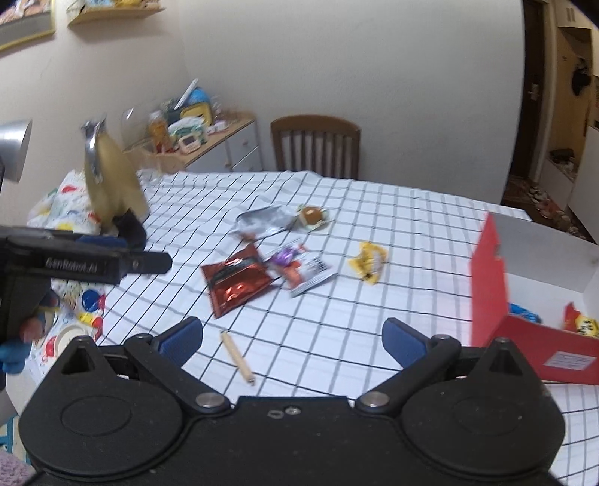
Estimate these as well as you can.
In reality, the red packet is 9.2 cm wide.
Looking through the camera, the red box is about 27.0 cm away.
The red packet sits 39.2 cm from the camera.
